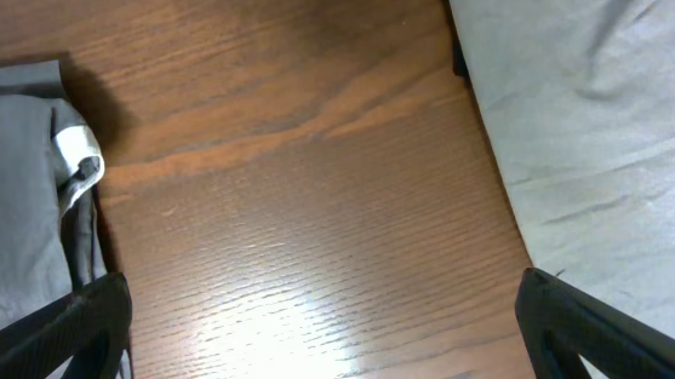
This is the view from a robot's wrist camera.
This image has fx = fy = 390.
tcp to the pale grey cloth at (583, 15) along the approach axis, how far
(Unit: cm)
About 17 centimeters.
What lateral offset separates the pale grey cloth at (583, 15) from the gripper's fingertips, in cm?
I'd say 15 centimeters right.
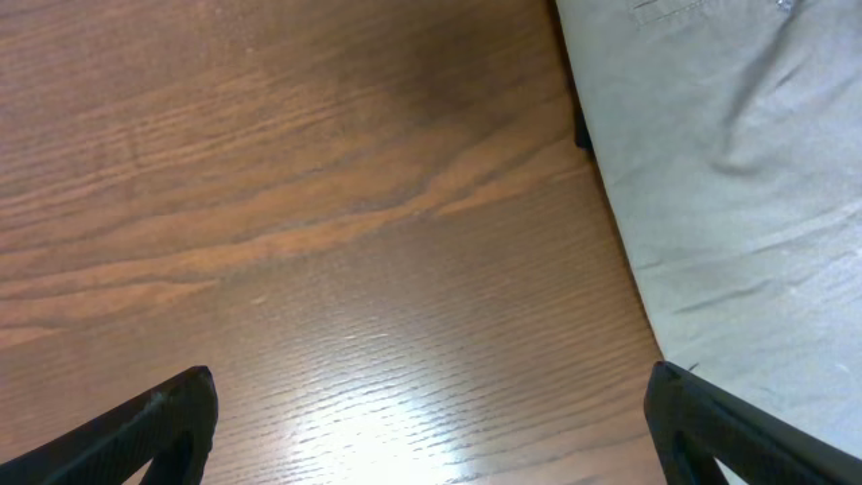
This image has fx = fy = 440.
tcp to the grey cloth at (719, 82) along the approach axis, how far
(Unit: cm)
About 17 centimeters.
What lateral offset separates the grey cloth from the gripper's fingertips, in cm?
I'd say 15 centimeters right.
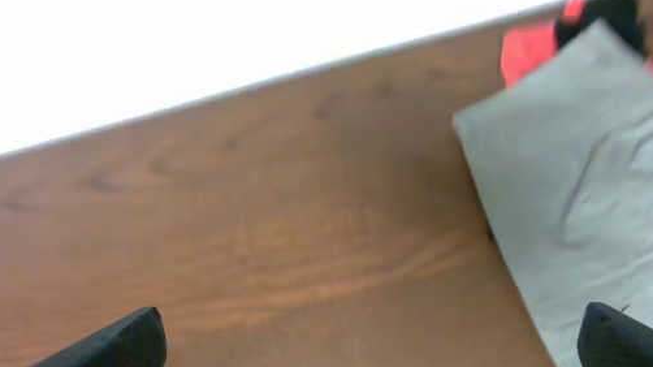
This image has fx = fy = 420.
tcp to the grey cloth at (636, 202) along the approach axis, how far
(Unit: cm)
About 30 centimeters.
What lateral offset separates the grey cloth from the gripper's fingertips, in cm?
I'd say 26 centimeters right.
